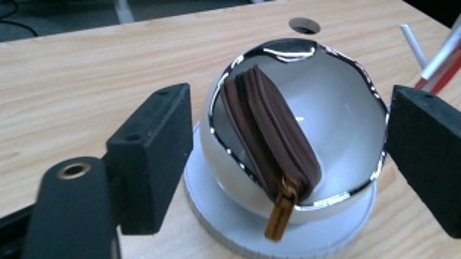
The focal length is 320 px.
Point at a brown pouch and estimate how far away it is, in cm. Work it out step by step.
Location: (267, 128)
Edges: (250, 69), (293, 204)
Size in pixels = √((293 - 250)² + (204 - 69)²) = 142 px
Physical size ≈ 7.5 cm
Distance = focal length · physical size / size in pixels = 320 · 7.5 / 142 = 16.9 cm
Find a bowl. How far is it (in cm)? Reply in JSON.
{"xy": [322, 81], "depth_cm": 26.7}
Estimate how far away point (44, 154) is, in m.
0.27
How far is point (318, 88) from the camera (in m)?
0.27
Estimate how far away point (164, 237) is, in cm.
23.3
